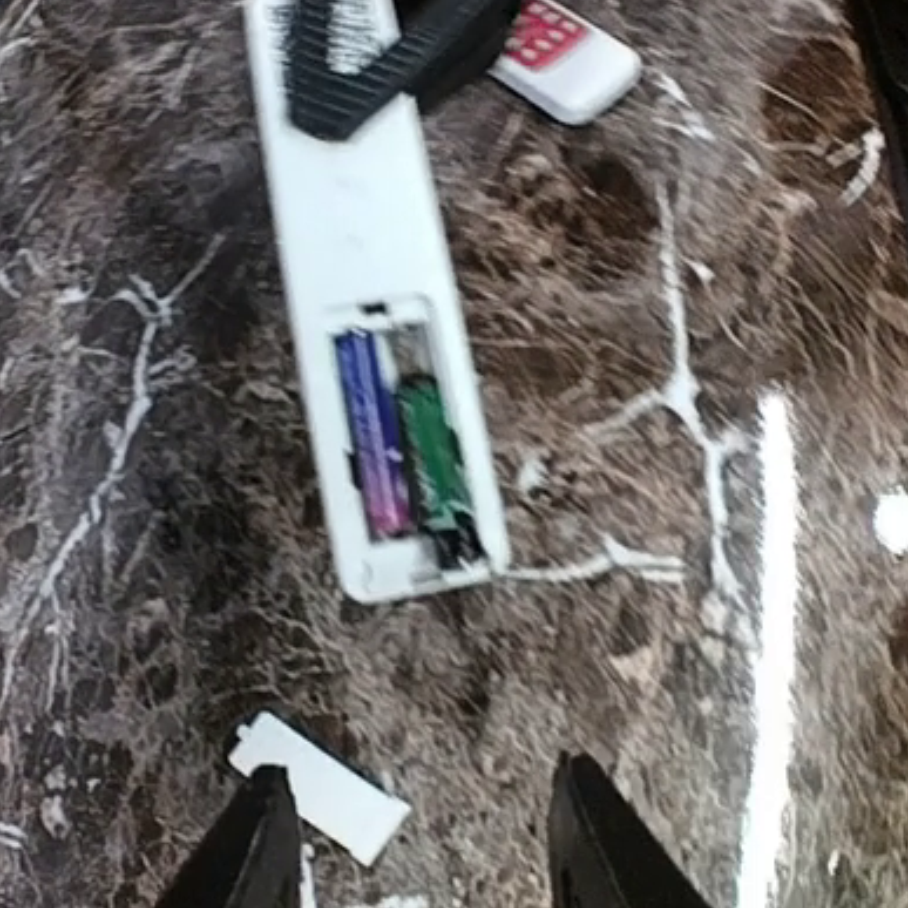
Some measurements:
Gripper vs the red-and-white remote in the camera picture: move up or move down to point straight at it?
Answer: up
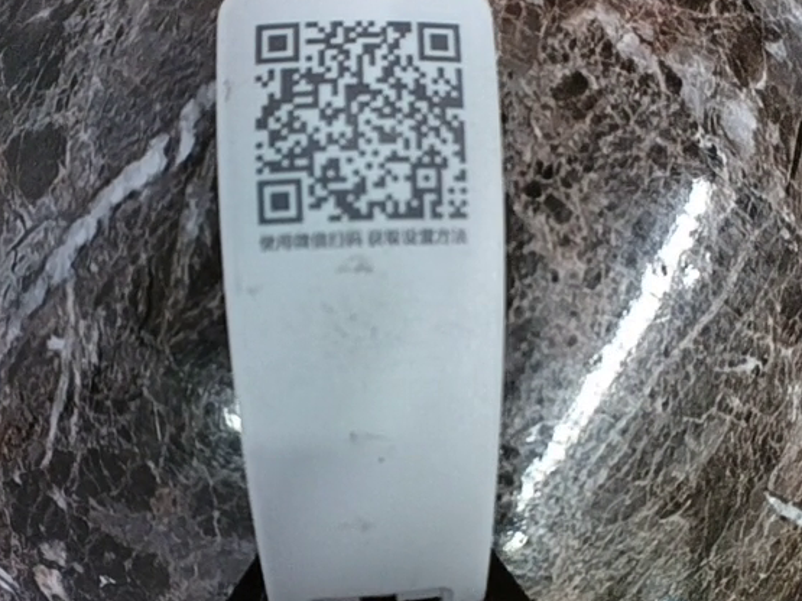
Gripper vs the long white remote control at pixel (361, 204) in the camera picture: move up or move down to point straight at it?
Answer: up
